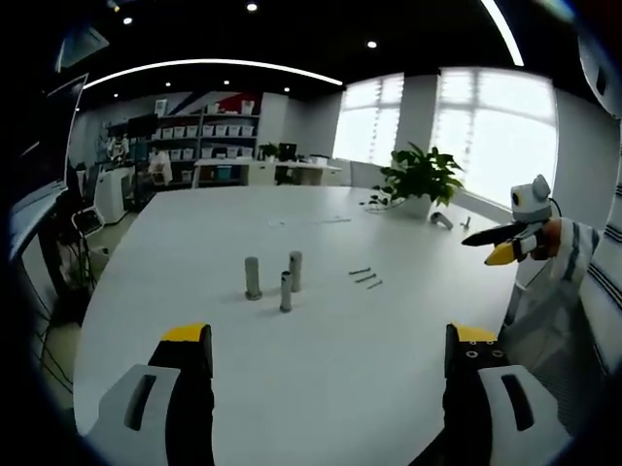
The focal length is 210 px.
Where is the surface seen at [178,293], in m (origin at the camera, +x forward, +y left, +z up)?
(0.256, 0.231, -0.089)

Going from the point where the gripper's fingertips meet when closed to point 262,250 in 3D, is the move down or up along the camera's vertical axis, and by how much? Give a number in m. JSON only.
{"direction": "up", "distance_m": 0.030}

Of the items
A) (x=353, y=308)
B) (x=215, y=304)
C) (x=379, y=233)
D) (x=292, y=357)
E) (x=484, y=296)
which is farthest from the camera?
(x=379, y=233)

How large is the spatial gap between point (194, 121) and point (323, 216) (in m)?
5.19

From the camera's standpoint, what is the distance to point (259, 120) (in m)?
4.45

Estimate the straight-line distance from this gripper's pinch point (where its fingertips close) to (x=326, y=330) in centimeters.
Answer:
15.5

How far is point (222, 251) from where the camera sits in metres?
0.40

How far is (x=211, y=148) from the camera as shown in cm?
412.8

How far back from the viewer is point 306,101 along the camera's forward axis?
5.03m

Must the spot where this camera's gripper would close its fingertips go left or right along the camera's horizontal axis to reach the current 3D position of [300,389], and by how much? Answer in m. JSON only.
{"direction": "left", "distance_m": 0.028}

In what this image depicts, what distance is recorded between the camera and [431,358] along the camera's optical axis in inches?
8.48

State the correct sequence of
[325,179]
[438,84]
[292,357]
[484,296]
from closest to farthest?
[292,357], [484,296], [438,84], [325,179]

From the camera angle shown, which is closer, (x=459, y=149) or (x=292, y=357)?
(x=292, y=357)

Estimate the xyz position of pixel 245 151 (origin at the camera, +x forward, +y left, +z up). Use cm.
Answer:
(455.9, 198.4, 214.6)

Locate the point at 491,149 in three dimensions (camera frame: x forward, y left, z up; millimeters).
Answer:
(1667, -1964, 1036)

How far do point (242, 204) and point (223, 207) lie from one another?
80 mm

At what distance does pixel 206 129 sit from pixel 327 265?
520.2cm

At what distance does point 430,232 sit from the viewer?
73.7cm

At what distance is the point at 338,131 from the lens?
13.502 ft

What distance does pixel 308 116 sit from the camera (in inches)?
199.52

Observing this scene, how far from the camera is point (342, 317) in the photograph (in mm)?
283

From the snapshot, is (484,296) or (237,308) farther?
(484,296)

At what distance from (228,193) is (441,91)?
2.99 metres

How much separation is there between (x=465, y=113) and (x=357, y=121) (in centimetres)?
226.1

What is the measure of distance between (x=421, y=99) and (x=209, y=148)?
15.109ft

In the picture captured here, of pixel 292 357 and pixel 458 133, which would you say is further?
pixel 458 133

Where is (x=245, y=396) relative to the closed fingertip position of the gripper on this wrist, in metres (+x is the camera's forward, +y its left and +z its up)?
(0.033, 0.083, -0.101)
